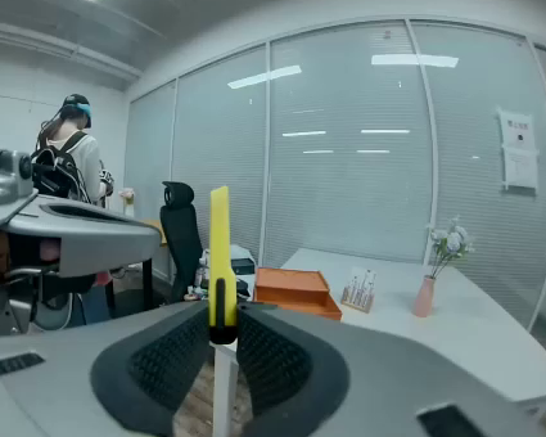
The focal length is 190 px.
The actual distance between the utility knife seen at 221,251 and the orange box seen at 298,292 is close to 56.7 centimetres.
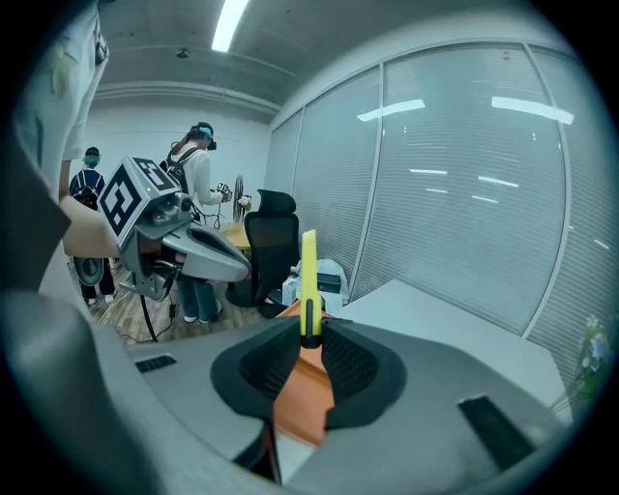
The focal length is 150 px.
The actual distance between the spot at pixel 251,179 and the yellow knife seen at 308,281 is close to 294.9 centimetres.
